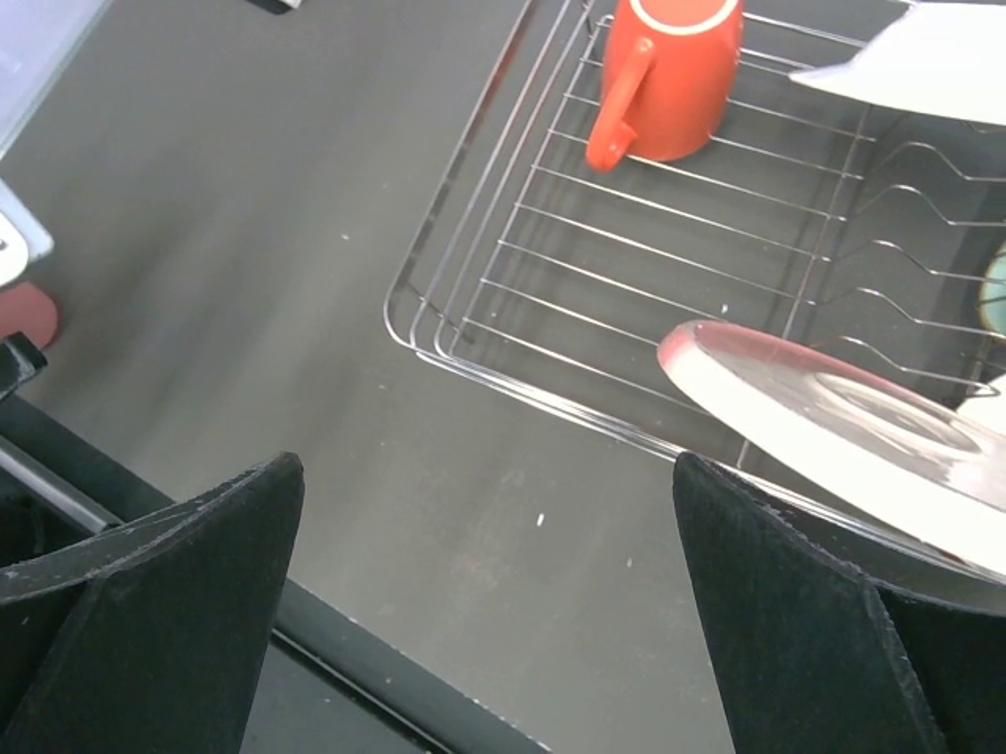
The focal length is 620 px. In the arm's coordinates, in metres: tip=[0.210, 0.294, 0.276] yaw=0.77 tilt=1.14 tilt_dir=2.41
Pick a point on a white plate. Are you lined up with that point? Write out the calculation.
White plate: pixel (756, 380)
Where the gripper would land, going straight down: (547, 518)
Offset right in the picture ≈ 0.090 m
Offset up in the picture ≈ 0.044 m
Picture right, in the arm's axes = (cos(yaw), sin(yaw)) = (cos(0.77), sin(0.77)) = (0.718, 0.696)
Picture up, in the arm's axes = (-sin(yaw), cos(yaw)) = (-0.696, 0.718)
Move = offset right × picture right + offset up × picture up = 0.090 × (0.718, 0.696) + 0.044 × (-0.696, 0.718) = (0.034, 0.094) m
Goal = tip + move = (0.210, 0.294) + (0.034, 0.094) = (0.244, 0.388) m
Distance to move = √(0.034² + 0.094²) = 0.100 m
Lined up (within 0.02 m)? 0.100 ≥ 0.02, so no
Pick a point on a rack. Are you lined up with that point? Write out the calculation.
Rack: pixel (837, 226)
Where the gripper would land, going straight down: (547, 518)
Offset right in the picture ≈ 0.199 m
Offset up in the picture ≈ 0.192 m
Picture right, in the arm's axes = (cos(yaw), sin(yaw)) = (cos(0.77), sin(0.77)) = (0.718, 0.696)
Picture up, in the arm's axes = (-sin(yaw), cos(yaw)) = (-0.696, 0.718)
Move = offset right × picture right + offset up × picture up = 0.199 × (0.718, 0.696) + 0.192 × (-0.696, 0.718) = (0.009, 0.276) m
Goal = tip + move = (0.210, 0.294) + (0.009, 0.276) = (0.219, 0.570) m
Distance to move = √(0.009² + 0.276²) = 0.276 m
Lined up (within 0.02 m)? 0.276 ≥ 0.02, so no
